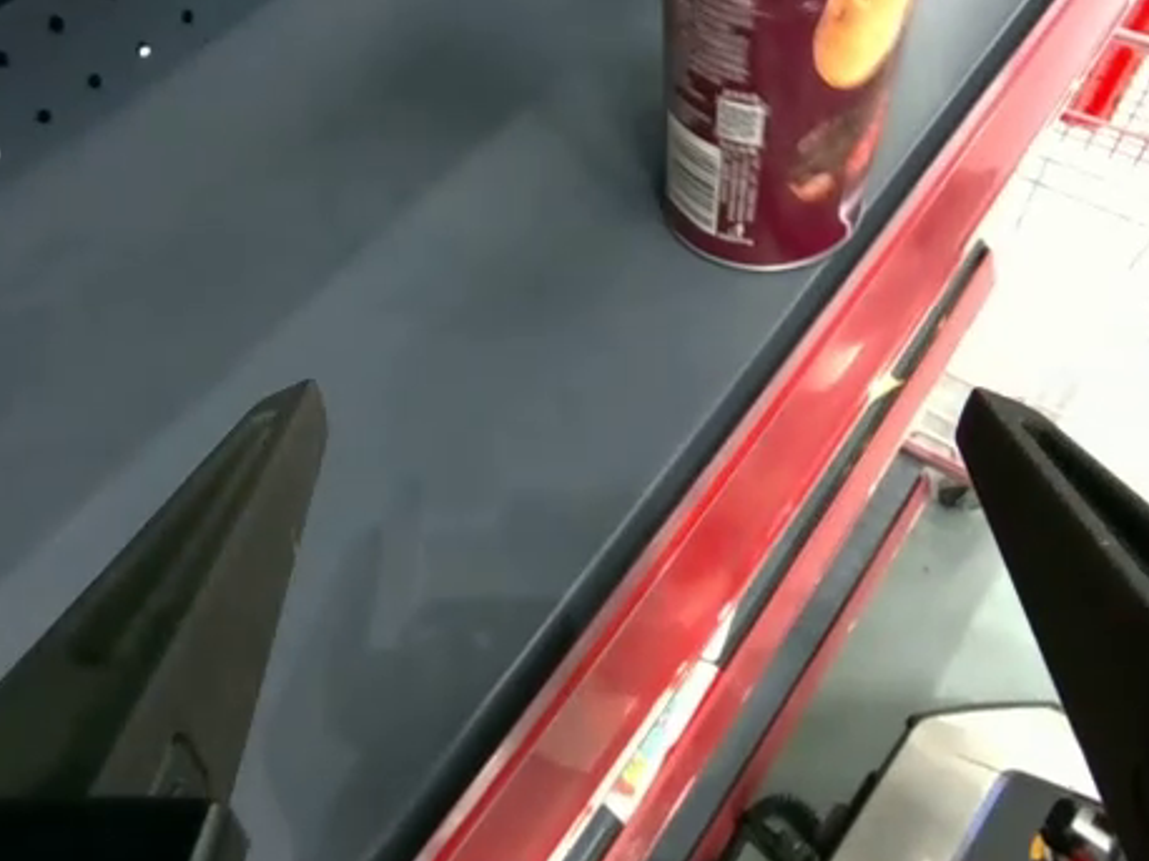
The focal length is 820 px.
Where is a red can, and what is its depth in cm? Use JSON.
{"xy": [778, 48], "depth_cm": 20.1}
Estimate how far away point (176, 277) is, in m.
0.28
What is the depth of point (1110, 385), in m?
1.30
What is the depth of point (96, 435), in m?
0.25
